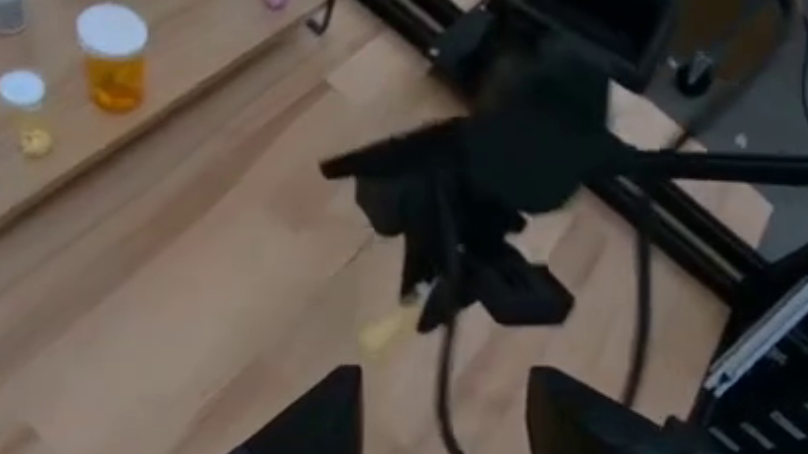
**Question:** Does the white cap at 109,24 come in wider than 8 centimetres? (Y/N)
**Answer:** N

**Question:** i want the pale round cap at 22,88 where the white cap at 109,24 is. how far left/right, up/down and forward/back in camera terms? Give it in cm. Use signs: + is right and down and forward.
**Answer:** +3.9, -5.5, +3.6

